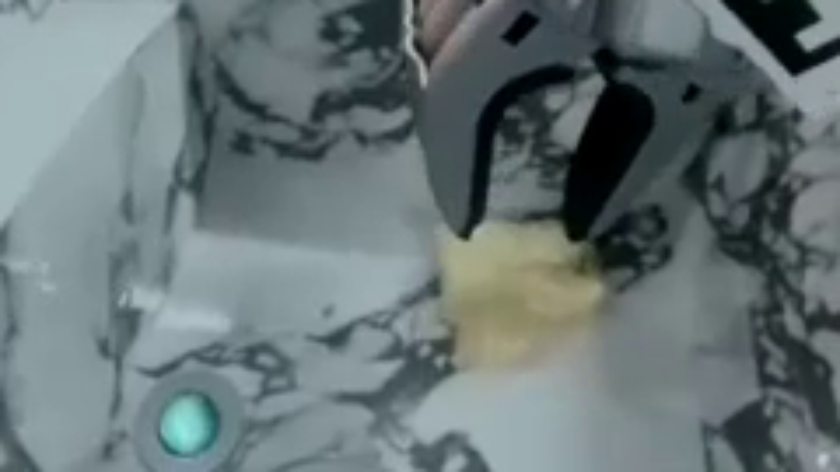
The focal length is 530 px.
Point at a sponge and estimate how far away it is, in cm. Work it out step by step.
Location: (526, 291)
Edges: (505, 221), (539, 353)
Apparent span = √((539 − 505)² + (353 − 221)²) = 136 px
Real span ≈ 7.8 cm
Distance from the camera = focal length × real span ÷ apparent span = 530 × 7.8 ÷ 136 = 30.4 cm
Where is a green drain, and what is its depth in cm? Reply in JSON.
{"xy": [183, 421], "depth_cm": 24.4}
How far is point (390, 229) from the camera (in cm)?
32.4
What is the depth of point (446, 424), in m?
0.261
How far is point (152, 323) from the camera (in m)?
0.271
